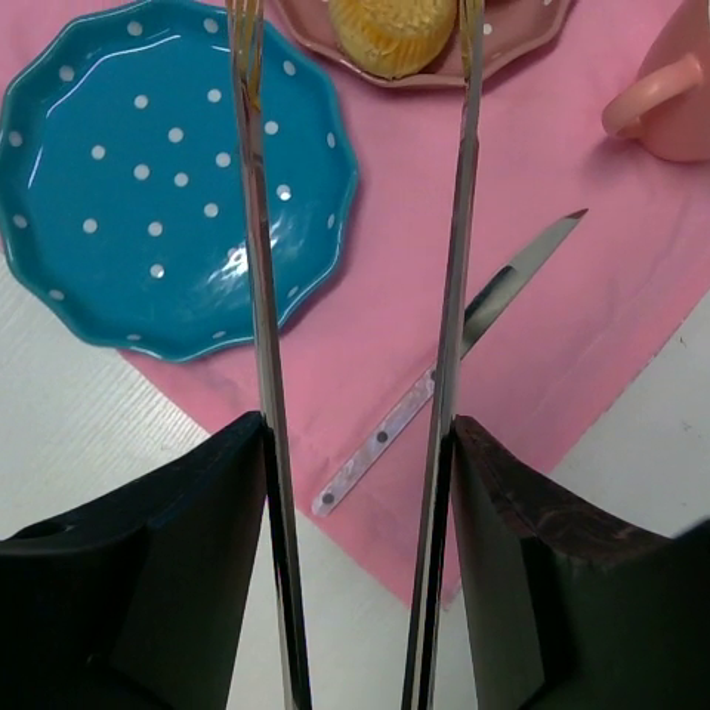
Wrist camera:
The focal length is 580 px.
Question: The bread and the pink plate at pixel (527, 42): which one is farther from the gripper's fingertips?
(a) the bread (b) the pink plate
Answer: b

Question: In this photo, which way must the pink plate at pixel (527, 42) travel vertically to reach the pink placemat at pixel (627, 252): up or down?
(a) up (b) down
Answer: b

Question: Taking the pink placemat at pixel (627, 252) as the reference point, is the empty blue dotted plate at pixel (139, 178) to the right or to the left in the picture?
(a) left (b) right
Answer: a

Question: Moving the empty blue dotted plate at pixel (139, 178) toward the pink plate at pixel (527, 42): up or down, as seen in the picture?
(a) down (b) up
Answer: b

